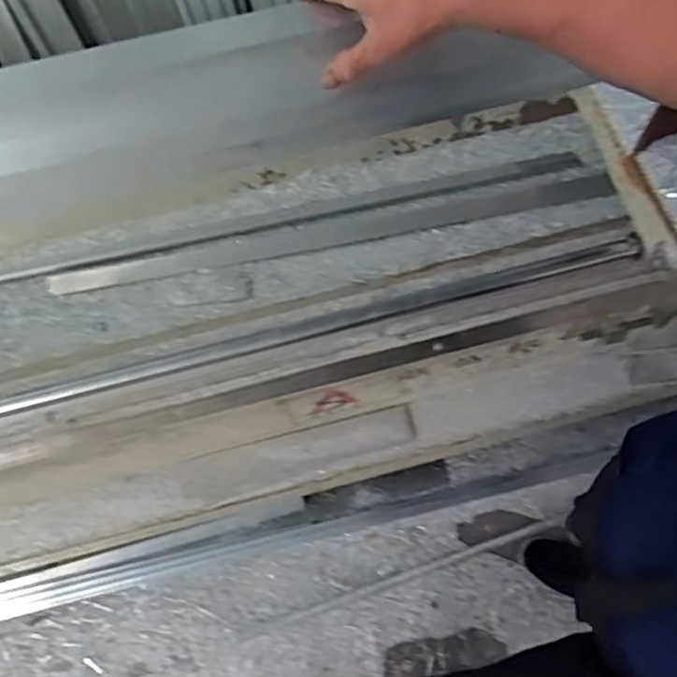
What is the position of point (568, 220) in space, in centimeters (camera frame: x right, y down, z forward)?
(40.4, -20.8, 113.3)

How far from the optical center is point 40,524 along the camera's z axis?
115.9 centimetres

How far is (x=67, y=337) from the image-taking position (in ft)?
3.52

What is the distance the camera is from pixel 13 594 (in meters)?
1.35

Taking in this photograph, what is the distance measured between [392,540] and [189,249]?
0.75m

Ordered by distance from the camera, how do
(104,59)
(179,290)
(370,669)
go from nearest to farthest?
(104,59) < (179,290) < (370,669)

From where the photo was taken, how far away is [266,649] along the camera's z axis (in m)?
1.31

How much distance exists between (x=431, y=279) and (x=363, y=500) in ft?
2.01

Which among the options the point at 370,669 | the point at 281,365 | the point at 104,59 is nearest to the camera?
the point at 104,59

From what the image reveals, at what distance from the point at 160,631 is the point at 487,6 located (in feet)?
4.28

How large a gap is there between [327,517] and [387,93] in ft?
3.35

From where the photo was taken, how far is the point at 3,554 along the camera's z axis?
1159 millimetres

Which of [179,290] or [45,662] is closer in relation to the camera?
[179,290]

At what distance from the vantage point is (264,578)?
1367mm

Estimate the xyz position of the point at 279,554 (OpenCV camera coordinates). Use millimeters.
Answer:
(-128, 464, 1386)

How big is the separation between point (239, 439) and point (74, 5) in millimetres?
1066

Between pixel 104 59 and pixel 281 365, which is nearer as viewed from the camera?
pixel 104 59

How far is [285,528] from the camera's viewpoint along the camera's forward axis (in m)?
1.40

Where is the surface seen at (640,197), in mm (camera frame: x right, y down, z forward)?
(428, -200, 914)

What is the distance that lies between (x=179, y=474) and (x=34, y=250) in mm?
480

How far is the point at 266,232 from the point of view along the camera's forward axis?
3.744 feet

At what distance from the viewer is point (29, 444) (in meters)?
0.94

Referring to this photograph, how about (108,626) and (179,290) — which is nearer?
(179,290)
